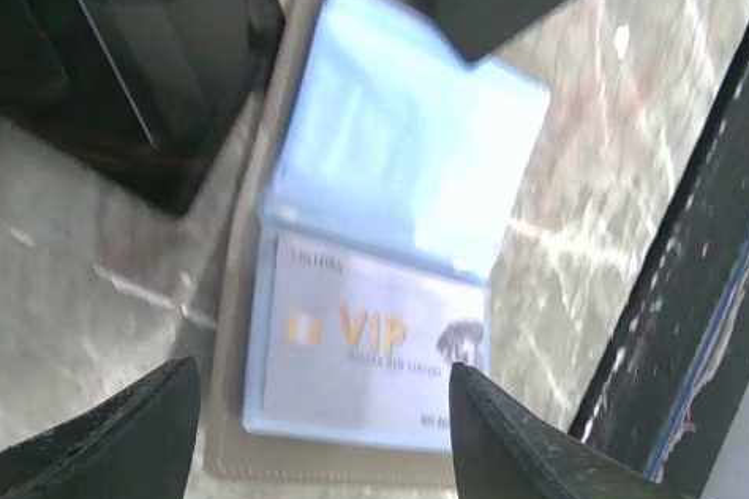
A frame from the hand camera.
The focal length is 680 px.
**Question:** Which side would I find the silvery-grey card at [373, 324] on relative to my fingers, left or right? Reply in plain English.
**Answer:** With the gripper as reference, the silvery-grey card at [373, 324] sits to the right.

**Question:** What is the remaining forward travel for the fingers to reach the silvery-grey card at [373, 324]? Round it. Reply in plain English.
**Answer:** To be level with the silvery-grey card at [373, 324], the gripper must still advance 2 in.

